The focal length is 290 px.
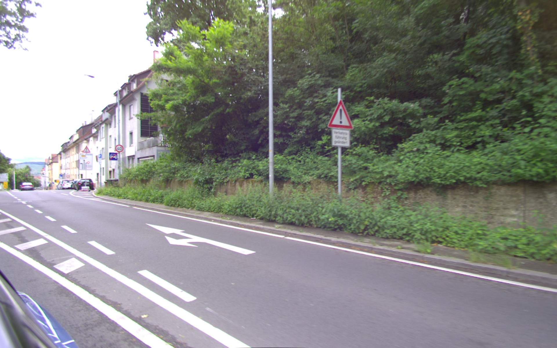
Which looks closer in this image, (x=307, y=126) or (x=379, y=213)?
(x=379, y=213)

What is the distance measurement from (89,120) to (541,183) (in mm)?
83663

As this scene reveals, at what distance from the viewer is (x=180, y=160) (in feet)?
58.3

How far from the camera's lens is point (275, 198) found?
8679 mm

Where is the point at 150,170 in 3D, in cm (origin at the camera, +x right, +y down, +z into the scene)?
(-774, -13, 1813)

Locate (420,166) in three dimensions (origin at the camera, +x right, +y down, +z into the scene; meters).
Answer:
(3.98, -0.17, 7.90)

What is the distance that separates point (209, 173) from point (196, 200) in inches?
68.0

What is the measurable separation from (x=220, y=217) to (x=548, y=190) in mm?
8356

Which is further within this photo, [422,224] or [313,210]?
[313,210]

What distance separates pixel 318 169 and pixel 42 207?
13991 mm

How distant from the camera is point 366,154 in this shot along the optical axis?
9.00 metres

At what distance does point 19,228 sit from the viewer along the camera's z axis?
835 centimetres

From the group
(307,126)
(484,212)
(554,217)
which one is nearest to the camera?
(554,217)

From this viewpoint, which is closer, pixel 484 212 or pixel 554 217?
pixel 554 217

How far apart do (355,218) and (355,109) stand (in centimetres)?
484

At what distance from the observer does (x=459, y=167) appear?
628cm

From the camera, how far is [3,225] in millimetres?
8990

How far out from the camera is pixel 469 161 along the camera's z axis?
597 cm

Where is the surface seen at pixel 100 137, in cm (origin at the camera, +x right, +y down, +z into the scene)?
(-2777, -547, 4634)

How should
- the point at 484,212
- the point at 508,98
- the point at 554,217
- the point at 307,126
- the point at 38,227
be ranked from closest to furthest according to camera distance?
the point at 554,217
the point at 484,212
the point at 508,98
the point at 38,227
the point at 307,126

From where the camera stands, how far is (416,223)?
6393 mm

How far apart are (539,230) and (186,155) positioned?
663 inches

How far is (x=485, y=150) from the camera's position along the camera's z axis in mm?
7036
